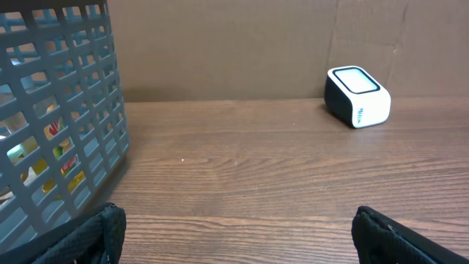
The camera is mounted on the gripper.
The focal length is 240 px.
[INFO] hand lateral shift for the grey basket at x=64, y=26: 165 millimeters left
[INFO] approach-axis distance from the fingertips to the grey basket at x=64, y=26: 178 millimeters
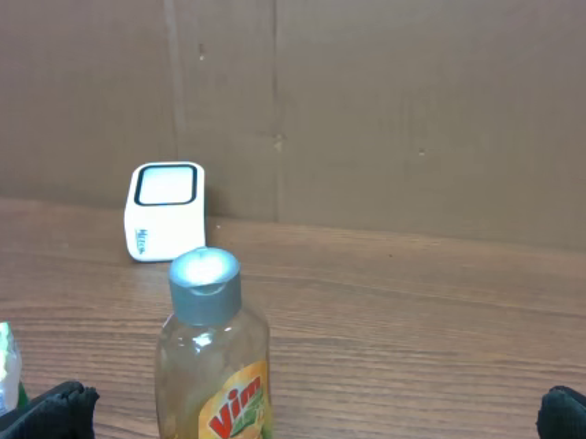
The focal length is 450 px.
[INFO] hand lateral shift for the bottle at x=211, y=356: 52 millimeters left
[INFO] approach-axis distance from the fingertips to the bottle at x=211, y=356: 87 millimeters
